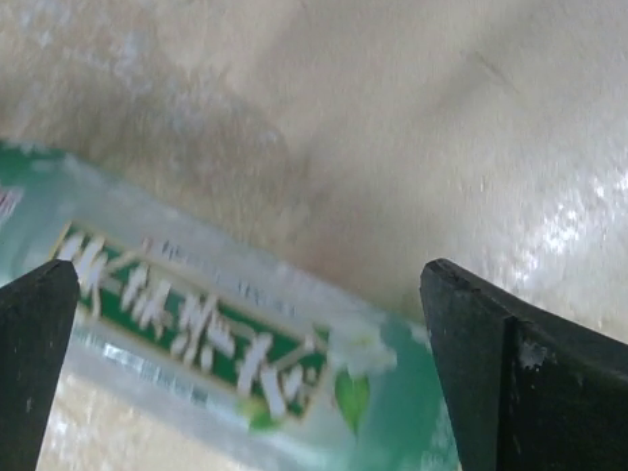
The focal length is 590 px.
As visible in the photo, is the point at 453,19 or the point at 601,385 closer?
the point at 601,385

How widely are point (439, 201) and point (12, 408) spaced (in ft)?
0.470

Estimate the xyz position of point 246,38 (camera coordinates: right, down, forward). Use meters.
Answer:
(-0.023, -0.066, 0.190)

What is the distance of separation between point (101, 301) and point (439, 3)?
134 mm

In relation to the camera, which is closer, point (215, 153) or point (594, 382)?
point (594, 382)

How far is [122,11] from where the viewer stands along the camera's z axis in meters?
0.191

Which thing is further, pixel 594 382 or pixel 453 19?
pixel 453 19

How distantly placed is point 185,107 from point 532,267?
0.130m

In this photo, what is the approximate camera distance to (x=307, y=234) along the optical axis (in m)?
0.209

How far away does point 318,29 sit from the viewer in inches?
7.36

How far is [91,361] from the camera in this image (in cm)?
16.0

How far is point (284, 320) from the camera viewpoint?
0.520 feet

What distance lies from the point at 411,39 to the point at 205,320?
10.8cm

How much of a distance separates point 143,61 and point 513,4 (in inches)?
4.76

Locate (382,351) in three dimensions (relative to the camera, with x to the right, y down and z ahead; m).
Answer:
(0.018, 0.032, 0.164)

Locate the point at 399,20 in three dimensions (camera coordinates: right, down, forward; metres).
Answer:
(0.026, -0.068, 0.184)

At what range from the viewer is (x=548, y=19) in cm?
18.0

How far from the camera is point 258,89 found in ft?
0.639

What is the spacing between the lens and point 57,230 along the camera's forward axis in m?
0.158

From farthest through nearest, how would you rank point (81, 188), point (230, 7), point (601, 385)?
point (230, 7) → point (81, 188) → point (601, 385)

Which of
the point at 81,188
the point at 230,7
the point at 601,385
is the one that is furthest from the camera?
the point at 230,7

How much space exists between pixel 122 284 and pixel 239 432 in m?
0.051

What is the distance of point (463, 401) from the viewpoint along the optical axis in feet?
0.419
